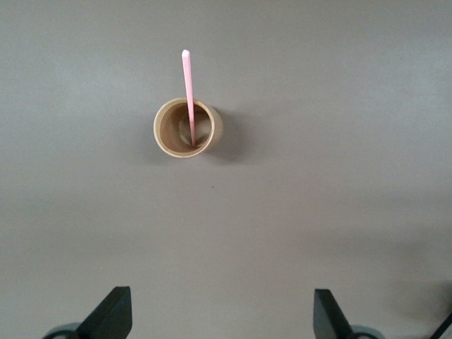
Input: Under 200 mm from my fingertips to the chopstick located at (187, 85)? Return a boolean.
Output: False
